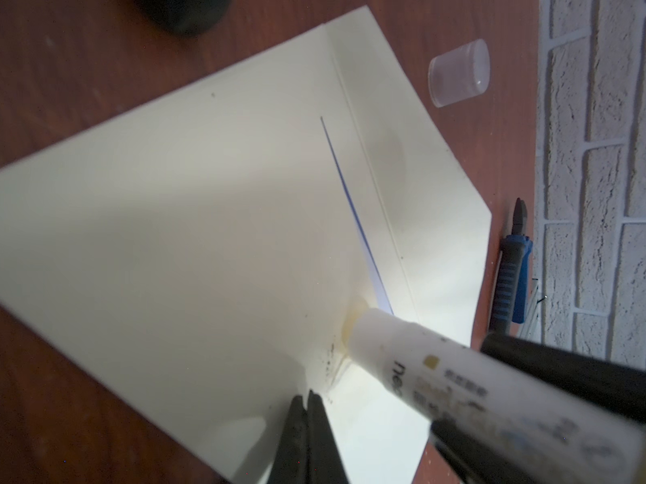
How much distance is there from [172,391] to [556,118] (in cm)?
61.6

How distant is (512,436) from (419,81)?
6.16 inches

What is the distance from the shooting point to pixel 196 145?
2.60 inches

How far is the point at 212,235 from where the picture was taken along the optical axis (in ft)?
0.227

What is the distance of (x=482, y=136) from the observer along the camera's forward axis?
248mm

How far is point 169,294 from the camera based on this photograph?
0.062 metres

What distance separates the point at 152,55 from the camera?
0.199 ft

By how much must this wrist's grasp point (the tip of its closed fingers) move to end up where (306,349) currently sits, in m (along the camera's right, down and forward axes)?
(0.000, -0.019, 0.003)

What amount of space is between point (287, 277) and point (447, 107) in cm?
16.6

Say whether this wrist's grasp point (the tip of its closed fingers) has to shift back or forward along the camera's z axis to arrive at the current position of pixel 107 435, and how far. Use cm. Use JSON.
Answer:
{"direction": "back", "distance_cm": 3.7}

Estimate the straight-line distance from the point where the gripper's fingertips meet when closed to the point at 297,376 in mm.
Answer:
11

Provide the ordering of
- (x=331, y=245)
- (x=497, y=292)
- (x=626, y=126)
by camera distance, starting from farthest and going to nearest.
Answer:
(x=626, y=126)
(x=497, y=292)
(x=331, y=245)

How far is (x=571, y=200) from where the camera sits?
486 millimetres

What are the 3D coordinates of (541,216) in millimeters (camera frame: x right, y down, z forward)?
(392, -42, 518)

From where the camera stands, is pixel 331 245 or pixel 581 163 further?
pixel 581 163

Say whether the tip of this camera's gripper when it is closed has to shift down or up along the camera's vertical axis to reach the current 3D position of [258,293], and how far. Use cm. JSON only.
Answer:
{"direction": "up", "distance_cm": 4.0}

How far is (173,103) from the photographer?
63 mm

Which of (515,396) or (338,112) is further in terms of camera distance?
(338,112)

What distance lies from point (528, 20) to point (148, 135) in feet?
1.543

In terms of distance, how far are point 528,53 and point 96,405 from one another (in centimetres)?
51.0

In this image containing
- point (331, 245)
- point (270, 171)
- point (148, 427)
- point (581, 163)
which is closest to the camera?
point (148, 427)

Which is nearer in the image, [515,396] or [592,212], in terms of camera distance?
[515,396]

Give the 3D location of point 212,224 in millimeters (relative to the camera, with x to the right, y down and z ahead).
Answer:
(-29, -4, 69)

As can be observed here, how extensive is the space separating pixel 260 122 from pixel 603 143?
22.94 inches

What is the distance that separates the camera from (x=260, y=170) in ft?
0.259

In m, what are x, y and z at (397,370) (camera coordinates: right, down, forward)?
(0.024, 0.039, 0.087)

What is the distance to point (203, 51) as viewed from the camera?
0.226 ft
